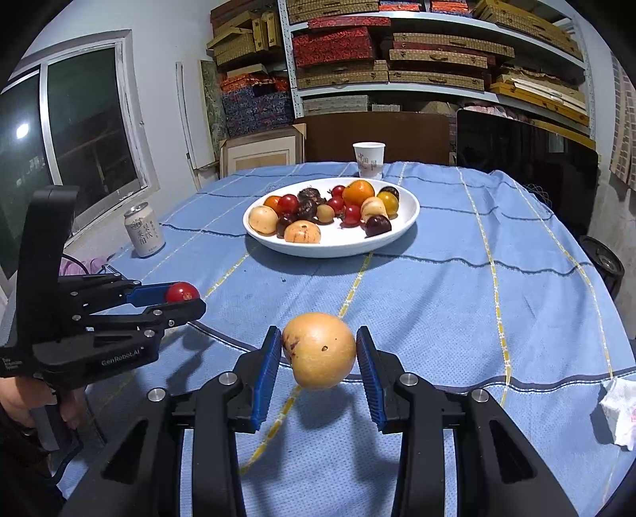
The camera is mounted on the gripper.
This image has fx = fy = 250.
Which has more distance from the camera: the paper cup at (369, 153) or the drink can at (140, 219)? paper cup
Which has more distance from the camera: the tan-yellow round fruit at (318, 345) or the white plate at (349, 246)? white plate
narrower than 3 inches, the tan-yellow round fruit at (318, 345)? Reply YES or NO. YES.
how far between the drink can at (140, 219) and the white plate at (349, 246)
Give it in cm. 36.2
